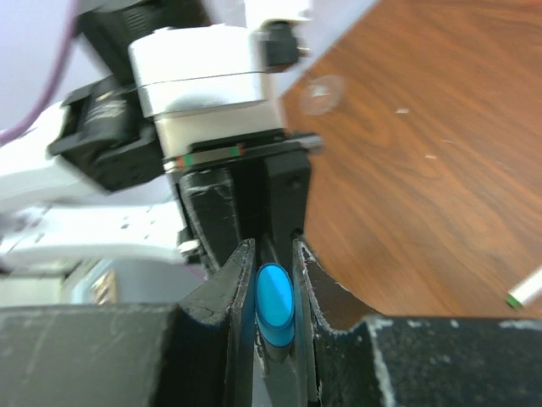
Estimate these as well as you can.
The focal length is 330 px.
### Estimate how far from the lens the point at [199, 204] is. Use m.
It's about 0.151m away.

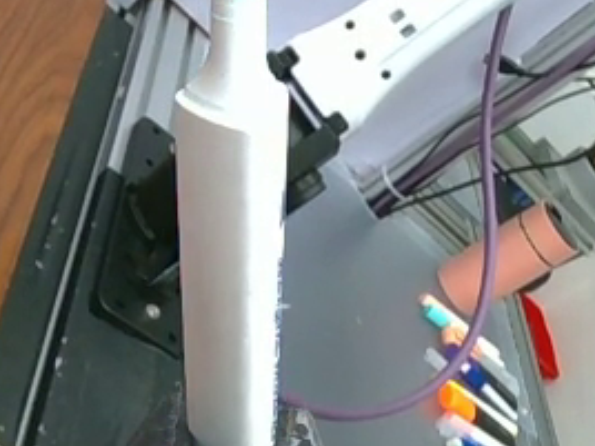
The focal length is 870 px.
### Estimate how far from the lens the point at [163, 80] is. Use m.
It's about 0.720m away.

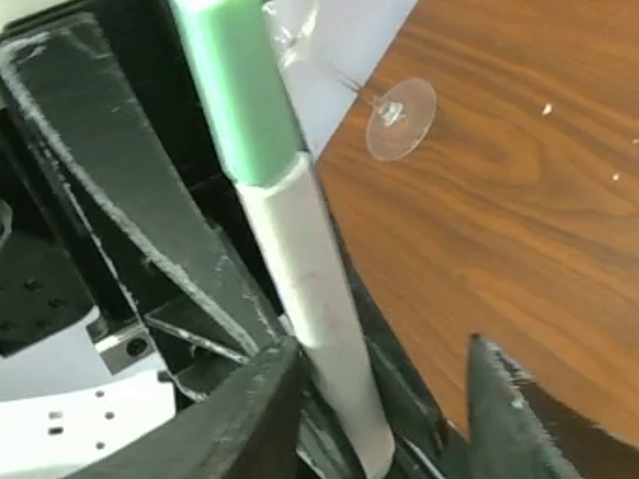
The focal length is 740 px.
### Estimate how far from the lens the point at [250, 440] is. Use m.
It's about 0.092m away.

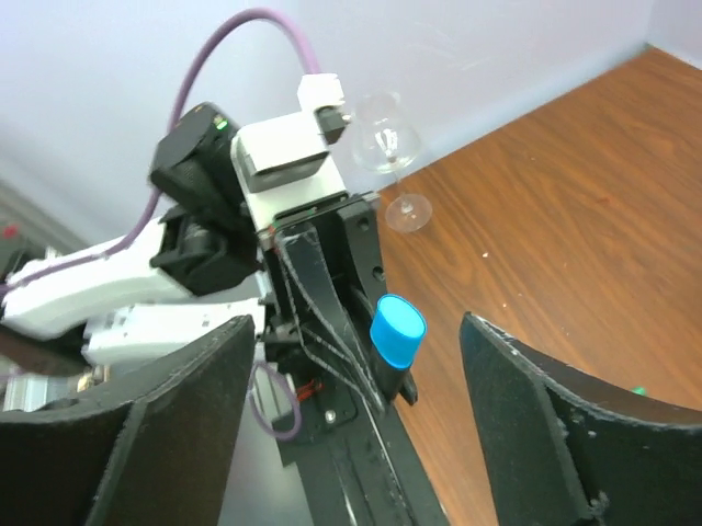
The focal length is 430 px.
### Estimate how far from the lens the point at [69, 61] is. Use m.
It's about 0.504m away.

